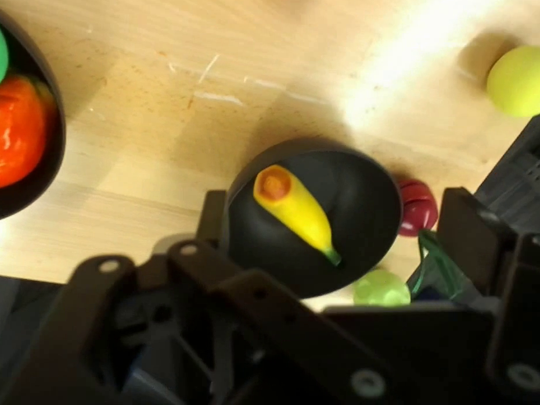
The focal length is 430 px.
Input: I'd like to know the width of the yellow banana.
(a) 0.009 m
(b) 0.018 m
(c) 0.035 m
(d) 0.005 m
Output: (c) 0.035 m
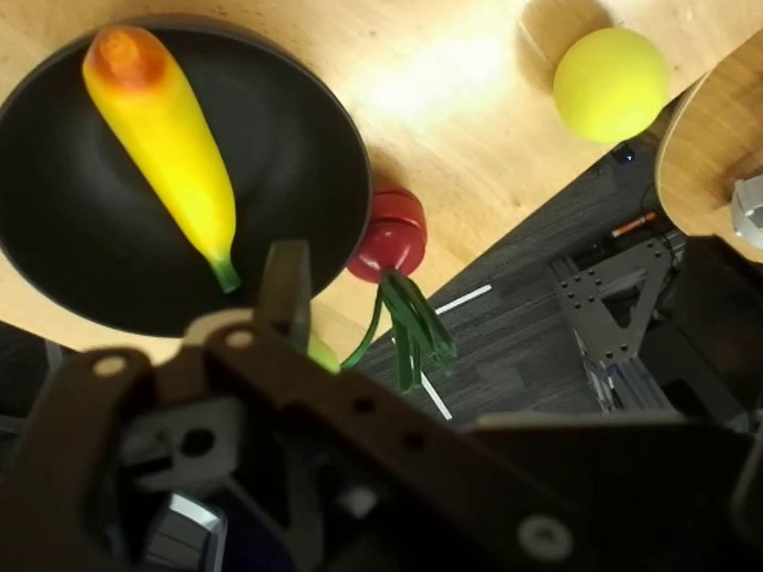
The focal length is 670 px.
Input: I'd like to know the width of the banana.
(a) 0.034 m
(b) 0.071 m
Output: (a) 0.034 m
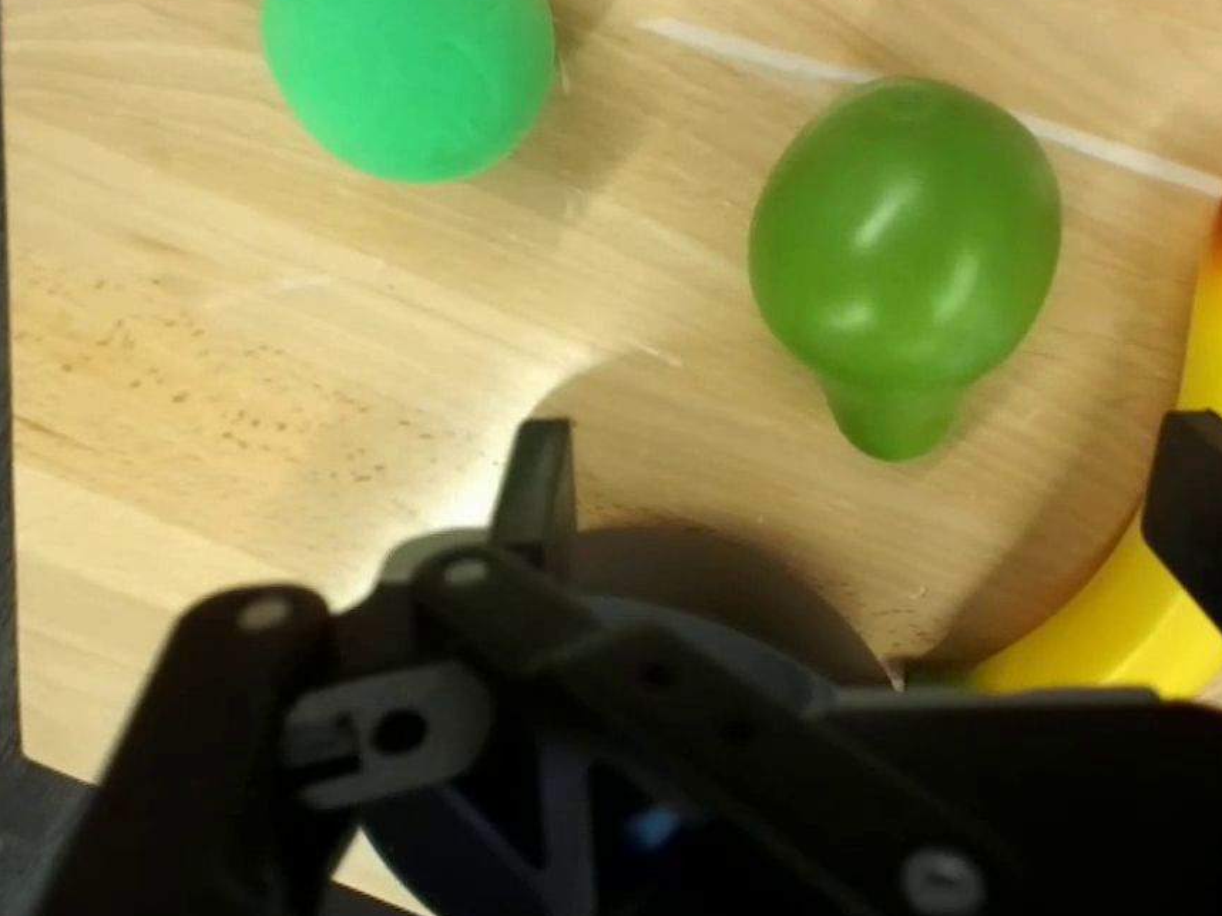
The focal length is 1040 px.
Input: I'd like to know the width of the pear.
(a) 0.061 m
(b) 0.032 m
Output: (a) 0.061 m
